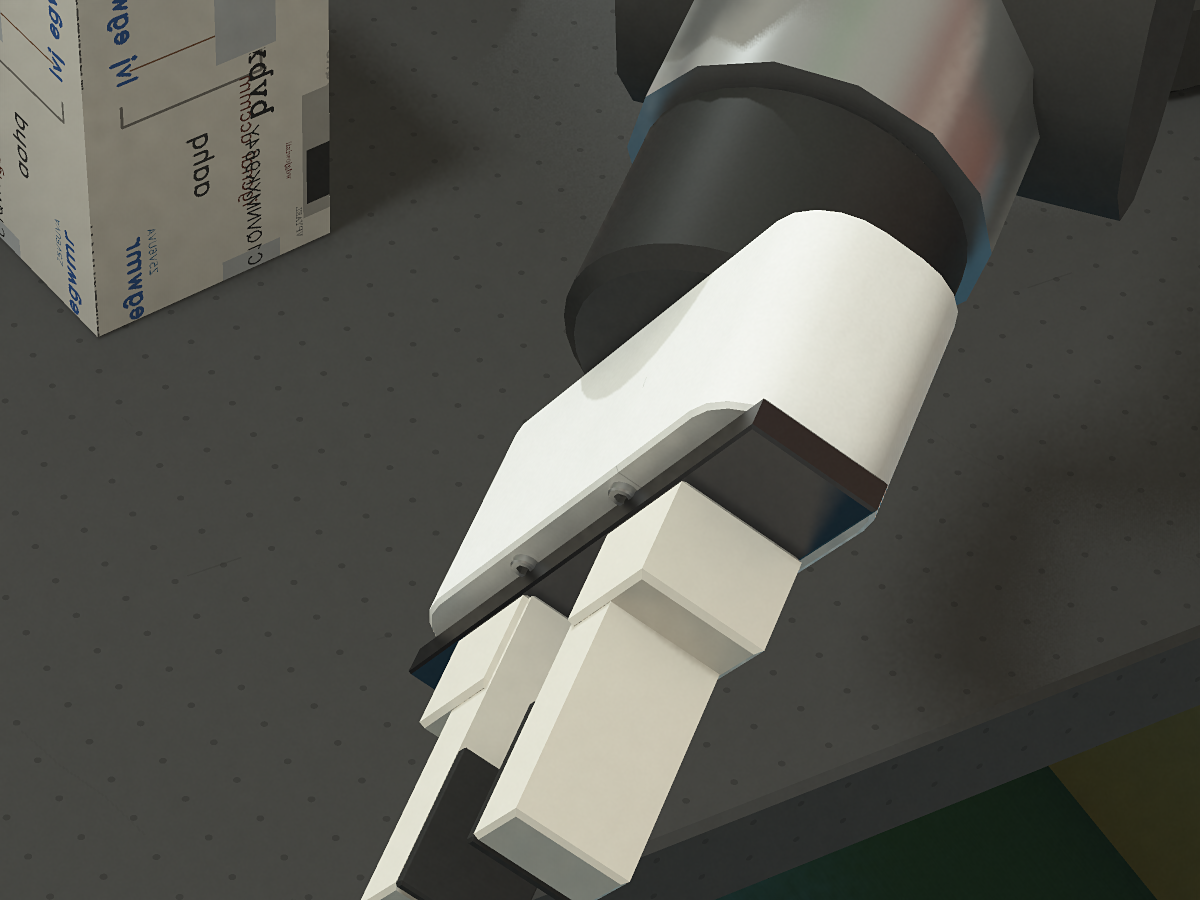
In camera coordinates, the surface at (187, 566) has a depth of 86 centimeters.
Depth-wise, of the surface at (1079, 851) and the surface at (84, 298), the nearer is the surface at (84, 298).
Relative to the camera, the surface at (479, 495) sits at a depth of 88 centimeters.
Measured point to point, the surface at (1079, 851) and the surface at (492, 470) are 102 centimeters apart.
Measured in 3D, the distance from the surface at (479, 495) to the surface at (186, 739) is 10 centimeters.
